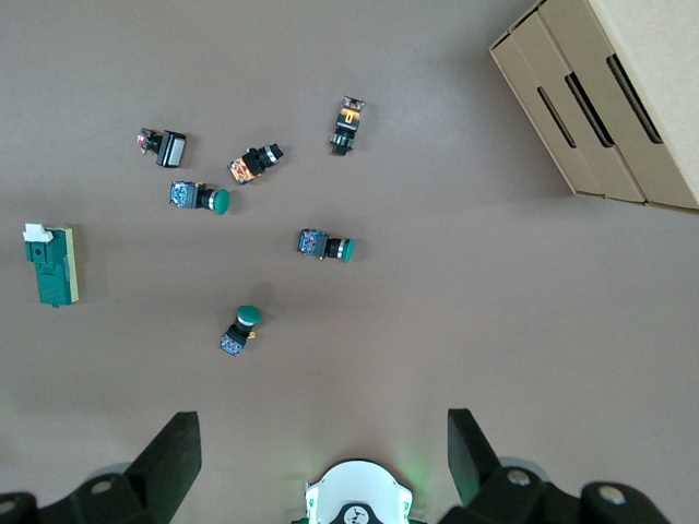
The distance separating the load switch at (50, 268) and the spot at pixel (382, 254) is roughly 50.7 cm.
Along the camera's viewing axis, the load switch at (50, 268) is 63.9 cm out.
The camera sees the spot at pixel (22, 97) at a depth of 61.5 cm.
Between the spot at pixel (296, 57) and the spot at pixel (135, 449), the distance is 71.5 cm.
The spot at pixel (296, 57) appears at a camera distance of 58.6 cm.
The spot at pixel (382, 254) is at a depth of 65.0 cm.
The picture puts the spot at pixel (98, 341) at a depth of 70.6 cm.
